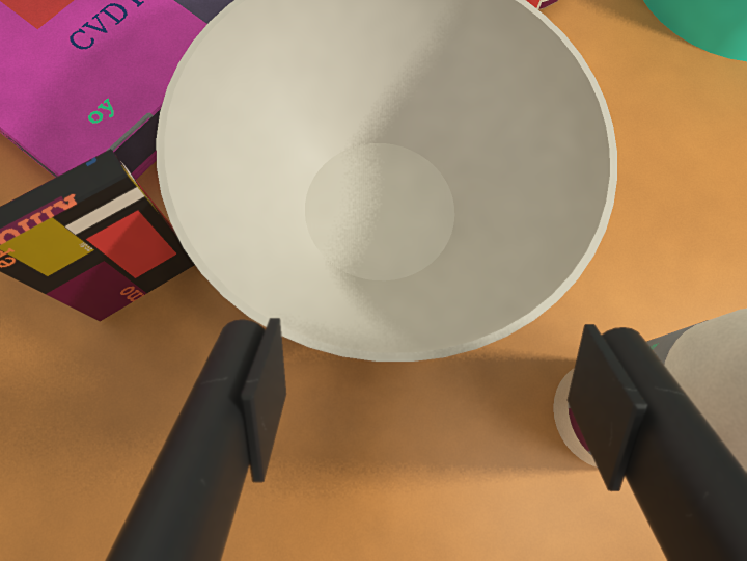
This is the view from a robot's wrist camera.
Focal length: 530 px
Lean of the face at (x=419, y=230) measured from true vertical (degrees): 90°
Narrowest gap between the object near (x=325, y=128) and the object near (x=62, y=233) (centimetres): 0.5cm
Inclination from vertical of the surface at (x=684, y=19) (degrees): 0°
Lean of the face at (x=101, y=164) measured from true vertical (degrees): 90°
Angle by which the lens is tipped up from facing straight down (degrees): 18°
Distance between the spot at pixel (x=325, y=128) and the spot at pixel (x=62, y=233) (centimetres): 11.8cm
